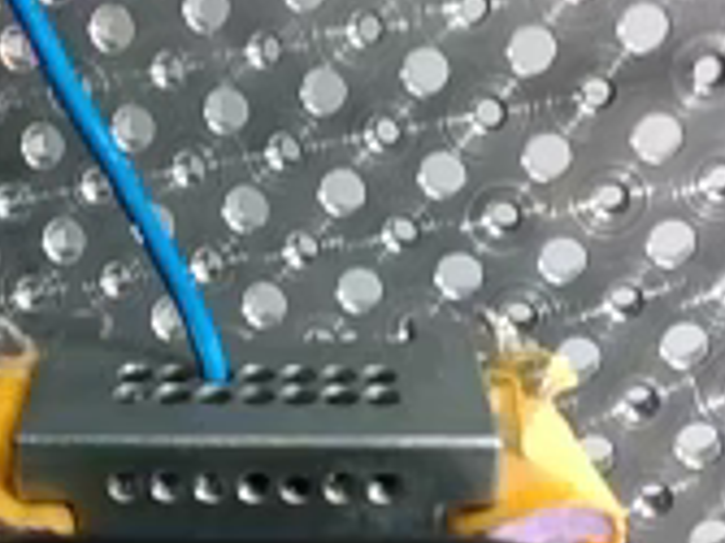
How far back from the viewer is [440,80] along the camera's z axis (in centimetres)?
25.2

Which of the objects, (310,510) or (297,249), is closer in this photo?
(310,510)

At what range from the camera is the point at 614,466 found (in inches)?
10.22

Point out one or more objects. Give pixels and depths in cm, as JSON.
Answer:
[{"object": "connector", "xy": [249, 419], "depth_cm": 11.4}]

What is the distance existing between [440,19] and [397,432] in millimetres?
151

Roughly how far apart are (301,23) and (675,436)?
10.7 cm

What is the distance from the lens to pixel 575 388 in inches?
10.06

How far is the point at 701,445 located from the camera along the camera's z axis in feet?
0.84

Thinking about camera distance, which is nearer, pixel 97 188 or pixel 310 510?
pixel 310 510

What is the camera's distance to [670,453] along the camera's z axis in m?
0.26

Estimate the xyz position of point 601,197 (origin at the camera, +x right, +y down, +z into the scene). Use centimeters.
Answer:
(4.5, -1.4, 25.4)

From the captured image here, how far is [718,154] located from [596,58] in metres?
0.03

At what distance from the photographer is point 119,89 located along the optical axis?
0.860 feet

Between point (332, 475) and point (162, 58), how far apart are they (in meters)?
0.17

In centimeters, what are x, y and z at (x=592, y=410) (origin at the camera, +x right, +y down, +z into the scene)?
(4.5, 2.7, 25.8)

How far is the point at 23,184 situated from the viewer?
26.9 cm

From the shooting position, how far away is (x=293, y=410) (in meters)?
0.12
